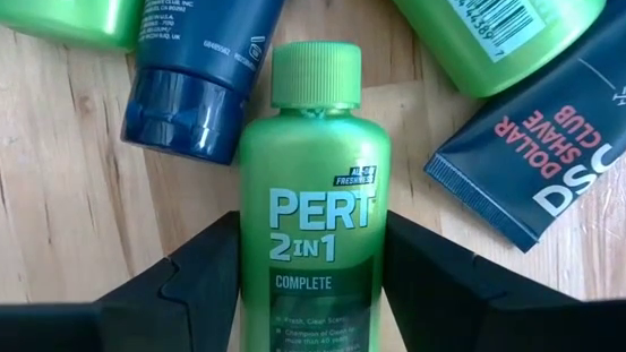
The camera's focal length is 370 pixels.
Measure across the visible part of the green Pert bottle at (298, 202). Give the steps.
True size ≈ 3.5 cm
Edge pixels: (241, 202), (386, 202)
Apparent size = 386 − 241 = 145 px
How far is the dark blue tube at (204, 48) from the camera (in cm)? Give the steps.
True size ≈ 3.0 cm
Edge pixels: (139, 35), (262, 60)
Apparent size = √((262 − 139)² + (60 − 35)²) = 126 px
Distance from the camera = focal length × true size / apparent size = 370 × 3.0 / 126 = 8.8 cm
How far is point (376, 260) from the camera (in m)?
0.088
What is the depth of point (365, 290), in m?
0.086
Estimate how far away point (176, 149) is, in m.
0.083
